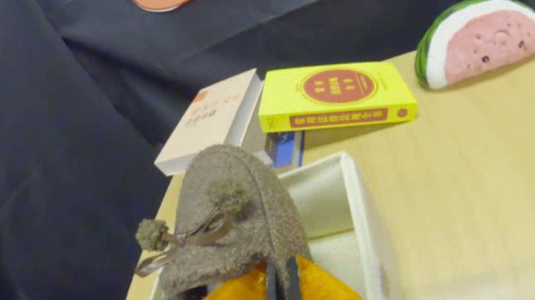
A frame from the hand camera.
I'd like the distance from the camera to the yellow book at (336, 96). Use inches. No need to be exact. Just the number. 20
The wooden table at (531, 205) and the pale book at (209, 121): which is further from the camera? pale book
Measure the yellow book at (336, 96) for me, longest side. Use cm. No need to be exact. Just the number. 26
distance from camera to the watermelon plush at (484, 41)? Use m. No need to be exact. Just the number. 0.45
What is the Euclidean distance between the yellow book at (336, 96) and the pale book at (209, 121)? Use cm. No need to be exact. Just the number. 26
